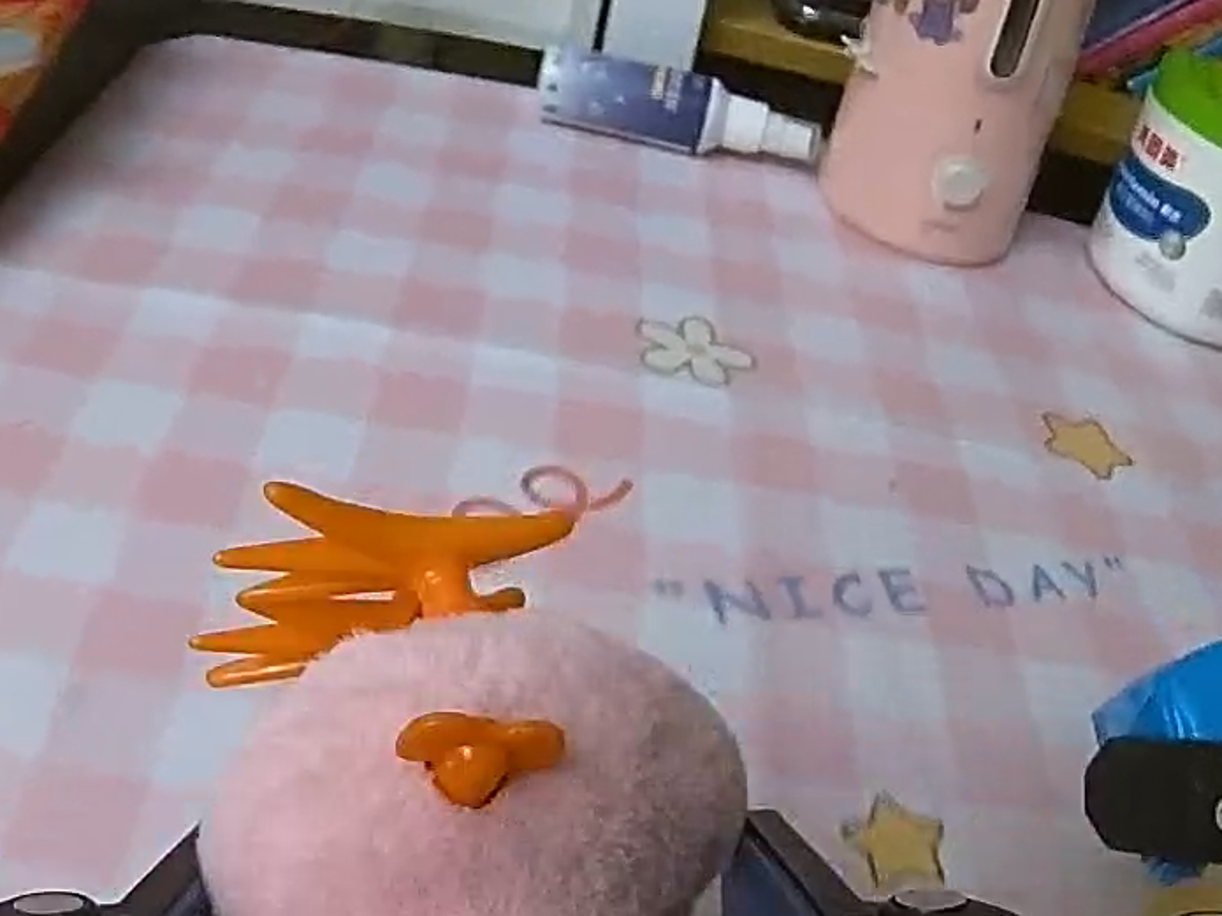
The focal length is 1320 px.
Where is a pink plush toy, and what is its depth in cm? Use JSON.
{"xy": [459, 855], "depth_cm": 11.2}
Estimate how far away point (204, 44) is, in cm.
54.3
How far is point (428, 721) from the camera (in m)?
0.117
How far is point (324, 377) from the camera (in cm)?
38.0
